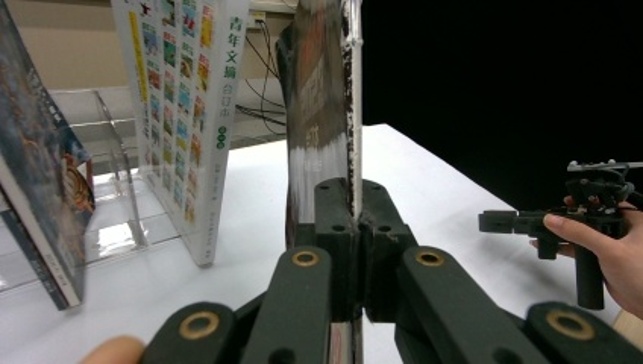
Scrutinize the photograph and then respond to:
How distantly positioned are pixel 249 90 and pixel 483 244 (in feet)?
6.949

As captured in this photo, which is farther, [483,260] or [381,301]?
[483,260]

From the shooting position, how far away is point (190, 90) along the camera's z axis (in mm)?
293

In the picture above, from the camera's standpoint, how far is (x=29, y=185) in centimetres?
23.4

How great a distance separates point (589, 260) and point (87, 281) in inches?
20.83

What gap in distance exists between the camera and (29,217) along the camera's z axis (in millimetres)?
226

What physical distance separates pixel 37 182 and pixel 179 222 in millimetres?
140

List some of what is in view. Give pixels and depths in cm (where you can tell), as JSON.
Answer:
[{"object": "magazine", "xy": [322, 129]}, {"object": "thick white book", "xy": [185, 114], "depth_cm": 30.9}]

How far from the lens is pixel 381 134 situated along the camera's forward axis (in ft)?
2.341

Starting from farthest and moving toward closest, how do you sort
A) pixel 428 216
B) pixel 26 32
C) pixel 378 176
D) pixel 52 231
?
pixel 26 32, pixel 378 176, pixel 428 216, pixel 52 231

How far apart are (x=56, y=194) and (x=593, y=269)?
55.4 cm

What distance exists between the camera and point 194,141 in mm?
304

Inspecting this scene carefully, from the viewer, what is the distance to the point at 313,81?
0.475 feet

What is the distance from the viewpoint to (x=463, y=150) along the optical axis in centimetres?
123.7

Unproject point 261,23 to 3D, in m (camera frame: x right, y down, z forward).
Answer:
(-0.286, -0.769, 1.584)

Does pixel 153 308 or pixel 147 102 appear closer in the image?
pixel 153 308

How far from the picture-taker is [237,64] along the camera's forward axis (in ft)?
0.806

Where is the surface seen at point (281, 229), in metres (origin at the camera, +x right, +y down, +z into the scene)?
(-0.050, 0.060, 0.418)
